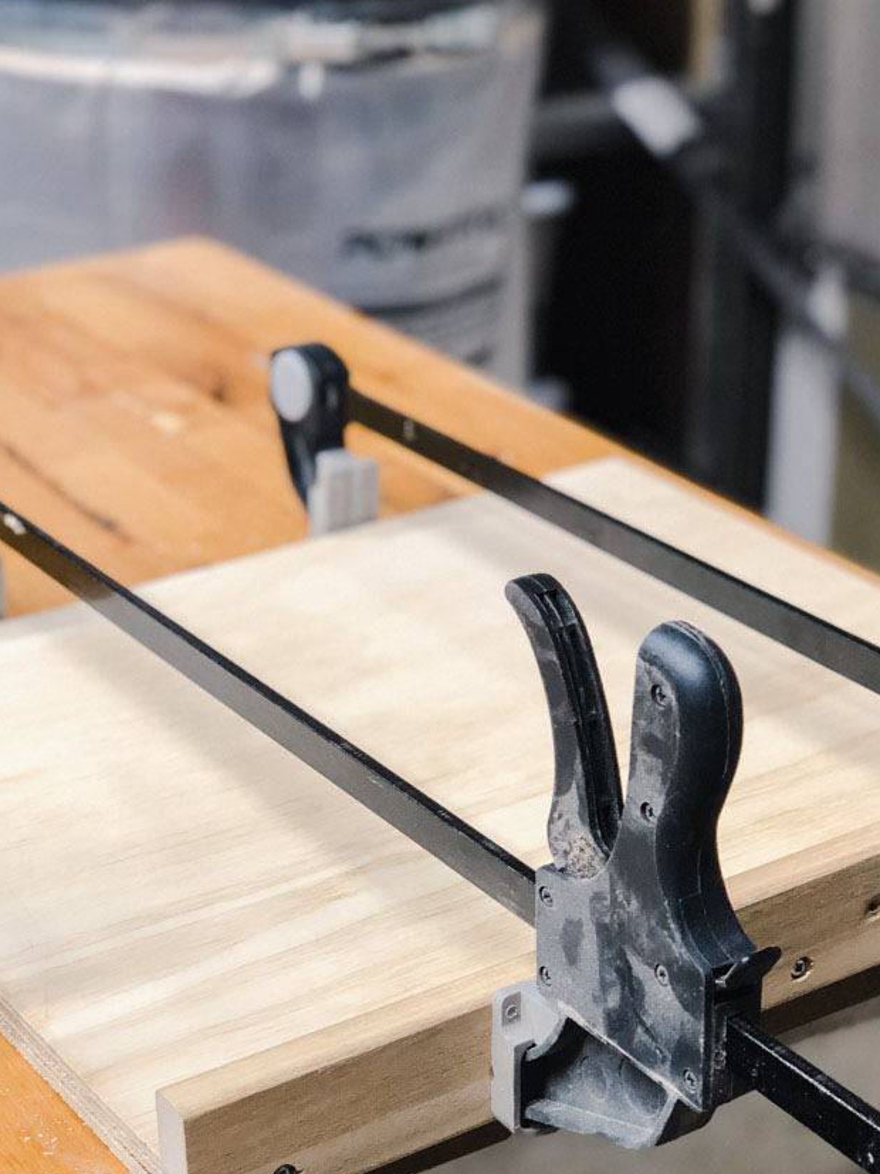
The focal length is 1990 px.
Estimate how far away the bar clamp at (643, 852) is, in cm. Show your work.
Edge pixels: (654, 629), (636, 1147)
True size: about 15.2 cm
Apparent size = sqrt((654 - 636)^2 + (1147 - 629)^2) = 518 px
Depth = focal length * true size / apparent size = 1990 * 15.2 / 518 = 58.4 cm
